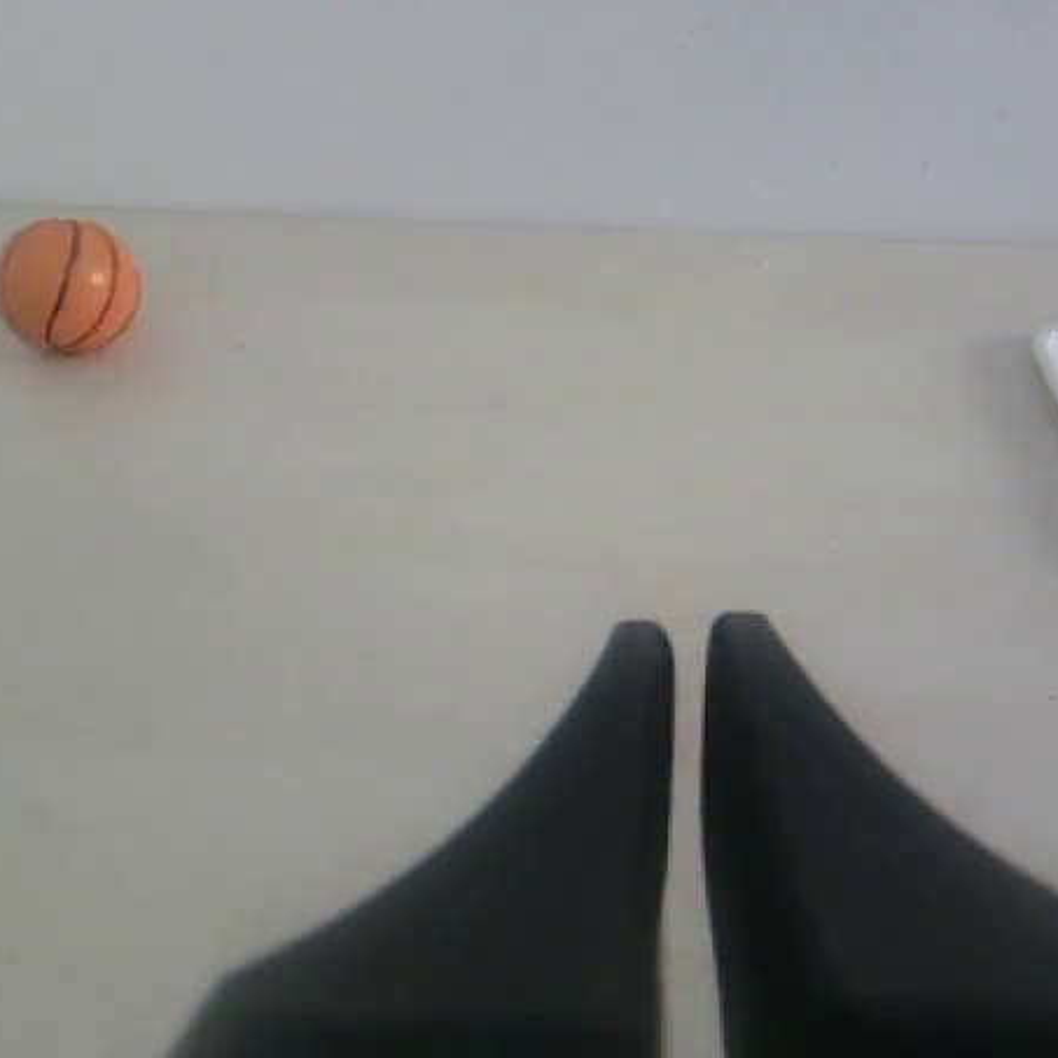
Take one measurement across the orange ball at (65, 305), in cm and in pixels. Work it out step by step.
Physical span: about 5.8 cm
Edge pixels: (65, 220), (65, 353)
Apparent span = 353 - 220 = 133 px
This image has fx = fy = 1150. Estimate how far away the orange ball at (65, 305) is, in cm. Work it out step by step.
Depth = focal length * physical span / apparent span = 1150 * 5.8 / 133 = 50.2 cm
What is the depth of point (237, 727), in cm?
35.7
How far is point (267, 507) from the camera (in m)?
0.44
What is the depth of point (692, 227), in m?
0.69
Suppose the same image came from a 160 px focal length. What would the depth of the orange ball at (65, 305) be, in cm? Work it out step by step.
Depth = focal length * physical span / apparent span = 160 * 5.8 / 133 = 7.0 cm
